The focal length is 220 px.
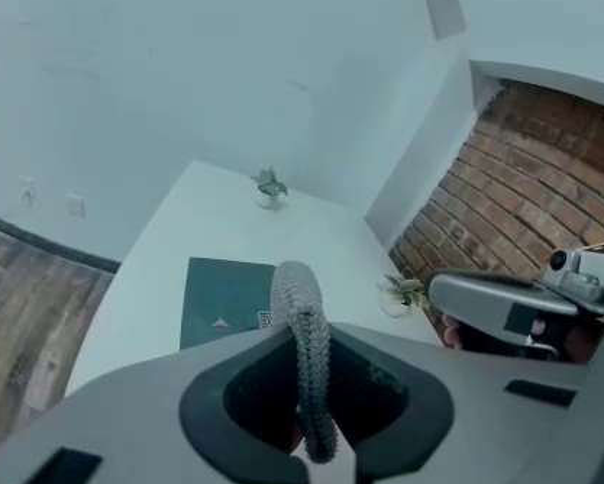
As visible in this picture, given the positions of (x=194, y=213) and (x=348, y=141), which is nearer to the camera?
(x=194, y=213)

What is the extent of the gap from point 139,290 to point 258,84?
62.8 cm

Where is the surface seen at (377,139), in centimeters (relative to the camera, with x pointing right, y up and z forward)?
(28.0, 37.5, 73.0)

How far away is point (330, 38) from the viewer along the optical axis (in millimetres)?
499

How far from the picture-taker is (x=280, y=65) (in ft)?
1.751

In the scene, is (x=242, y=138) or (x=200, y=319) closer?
(x=200, y=319)

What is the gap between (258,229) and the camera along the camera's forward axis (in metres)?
0.462

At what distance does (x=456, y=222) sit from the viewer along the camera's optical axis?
621mm

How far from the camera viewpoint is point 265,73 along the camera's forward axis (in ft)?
1.774

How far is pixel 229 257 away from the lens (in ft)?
1.208

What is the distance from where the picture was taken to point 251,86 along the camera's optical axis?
55.8 centimetres

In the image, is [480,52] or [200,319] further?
[480,52]

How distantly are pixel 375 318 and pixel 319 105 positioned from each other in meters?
0.638

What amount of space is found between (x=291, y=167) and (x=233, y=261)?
19.89 inches

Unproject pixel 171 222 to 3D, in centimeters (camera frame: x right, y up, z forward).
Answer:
(-23.7, 3.2, 36.4)

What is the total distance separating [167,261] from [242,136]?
0.509m

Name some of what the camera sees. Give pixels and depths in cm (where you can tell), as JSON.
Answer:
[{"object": "notebook", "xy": [226, 300], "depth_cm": 28.4}, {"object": "cloth", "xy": [294, 290]}, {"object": "brick wall", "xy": [568, 168]}, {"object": "table", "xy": [157, 271], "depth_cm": 28.2}]

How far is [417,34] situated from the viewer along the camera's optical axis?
50.3 cm
